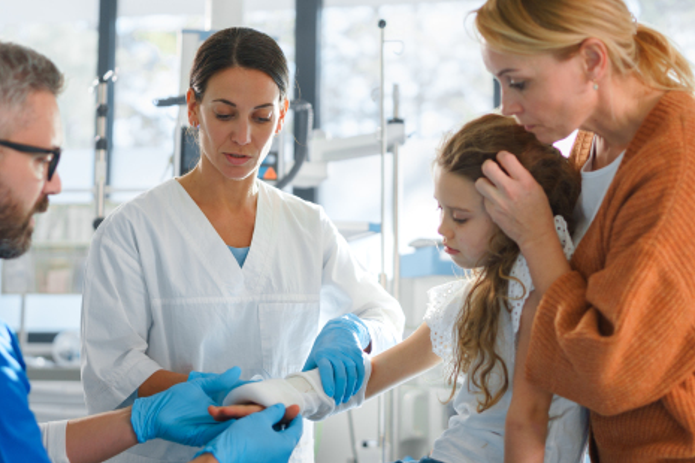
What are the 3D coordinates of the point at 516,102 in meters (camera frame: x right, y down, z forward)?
(0.25, -0.19, 1.03)

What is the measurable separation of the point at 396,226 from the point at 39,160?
1657 mm

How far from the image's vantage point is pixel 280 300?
1460 millimetres

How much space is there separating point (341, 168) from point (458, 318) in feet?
8.52

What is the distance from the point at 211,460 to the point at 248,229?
0.59m

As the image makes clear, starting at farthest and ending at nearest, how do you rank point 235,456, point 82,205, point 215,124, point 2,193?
point 82,205, point 215,124, point 235,456, point 2,193

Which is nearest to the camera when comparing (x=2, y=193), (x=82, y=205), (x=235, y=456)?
(x=2, y=193)

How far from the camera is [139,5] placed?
4099 millimetres

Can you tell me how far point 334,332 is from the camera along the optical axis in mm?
1417

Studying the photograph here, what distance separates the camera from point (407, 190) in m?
3.33

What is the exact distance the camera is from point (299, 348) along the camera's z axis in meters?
1.51

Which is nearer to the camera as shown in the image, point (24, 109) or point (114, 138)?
point (24, 109)

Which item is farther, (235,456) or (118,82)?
(118,82)

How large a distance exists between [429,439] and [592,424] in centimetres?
192

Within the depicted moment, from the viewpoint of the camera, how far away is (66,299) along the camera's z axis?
392 centimetres

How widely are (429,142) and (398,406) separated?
1.21m

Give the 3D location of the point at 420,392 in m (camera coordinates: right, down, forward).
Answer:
(0.30, 0.67, 2.89)

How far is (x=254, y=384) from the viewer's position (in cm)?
122

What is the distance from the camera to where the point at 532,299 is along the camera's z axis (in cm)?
107

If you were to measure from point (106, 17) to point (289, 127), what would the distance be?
1376 millimetres

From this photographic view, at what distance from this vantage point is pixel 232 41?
4.70 feet

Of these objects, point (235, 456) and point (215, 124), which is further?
point (215, 124)

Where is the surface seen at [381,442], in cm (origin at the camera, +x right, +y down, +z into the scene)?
(13, 77, 254)
